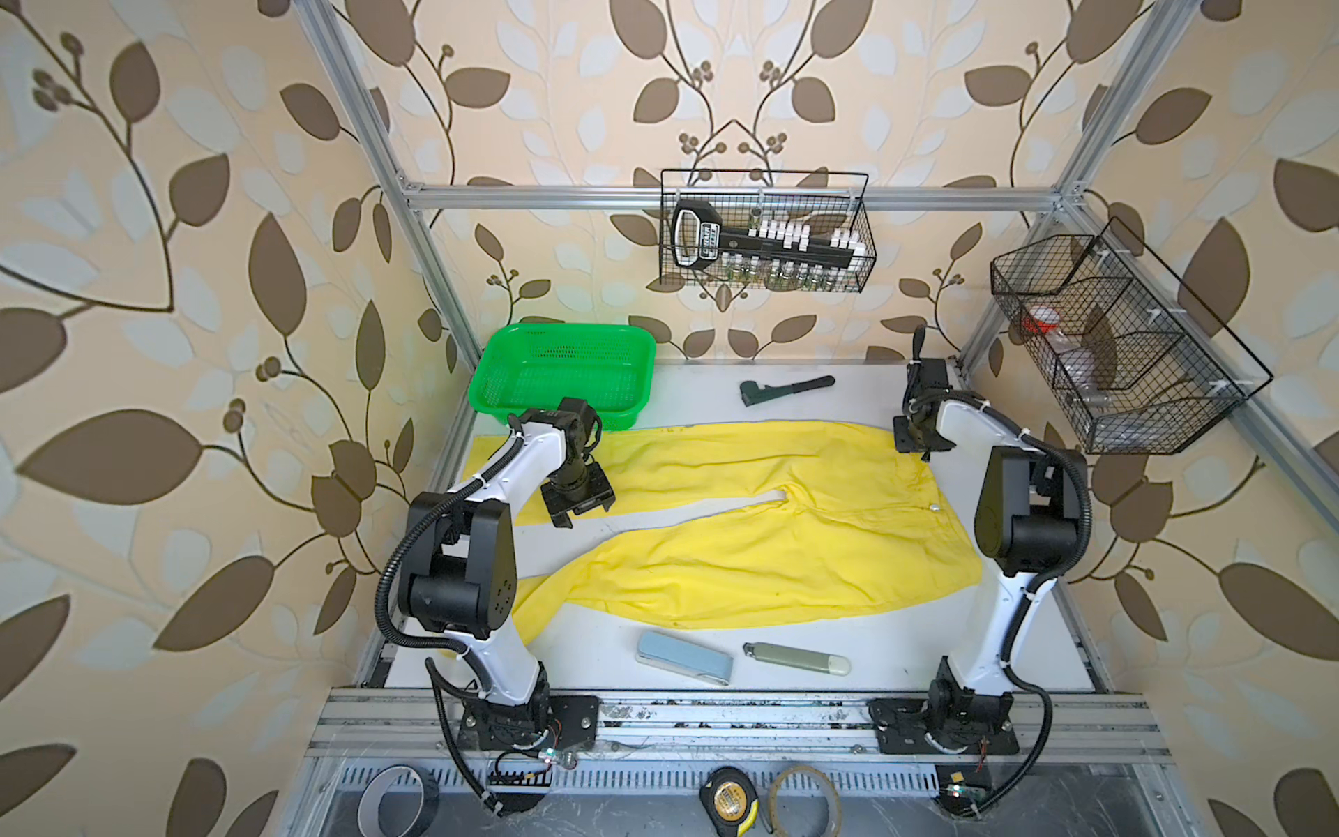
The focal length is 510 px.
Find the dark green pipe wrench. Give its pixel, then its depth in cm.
(751, 393), 116.0 cm
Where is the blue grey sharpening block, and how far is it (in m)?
(657, 647), 0.784 m
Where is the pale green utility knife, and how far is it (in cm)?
(837, 665), 79.9 cm
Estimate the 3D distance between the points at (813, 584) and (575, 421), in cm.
50.1
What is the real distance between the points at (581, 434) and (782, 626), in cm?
46.7
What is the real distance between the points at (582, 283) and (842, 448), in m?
0.652
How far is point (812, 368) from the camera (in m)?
1.231
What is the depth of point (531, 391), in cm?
117.4
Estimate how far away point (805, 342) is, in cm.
122.1
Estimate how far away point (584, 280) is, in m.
1.090
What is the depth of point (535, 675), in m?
0.668
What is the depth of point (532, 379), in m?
1.198
